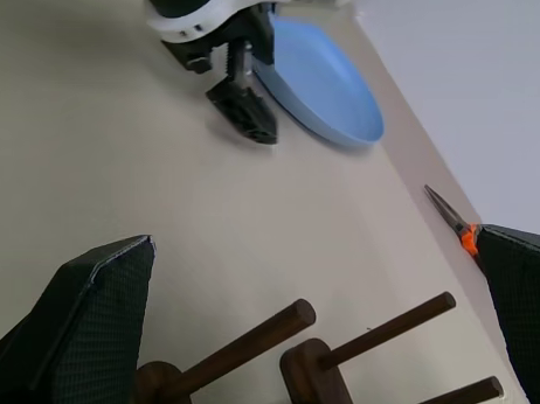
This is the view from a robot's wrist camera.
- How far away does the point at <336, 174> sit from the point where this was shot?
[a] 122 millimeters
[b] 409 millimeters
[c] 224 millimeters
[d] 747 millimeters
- b
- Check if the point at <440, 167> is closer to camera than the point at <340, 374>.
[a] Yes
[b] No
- b
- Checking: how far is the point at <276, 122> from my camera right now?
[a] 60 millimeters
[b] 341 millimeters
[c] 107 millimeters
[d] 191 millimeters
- b
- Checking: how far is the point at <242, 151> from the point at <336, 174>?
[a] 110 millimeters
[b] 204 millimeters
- a
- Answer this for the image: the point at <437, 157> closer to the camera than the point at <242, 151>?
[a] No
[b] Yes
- a
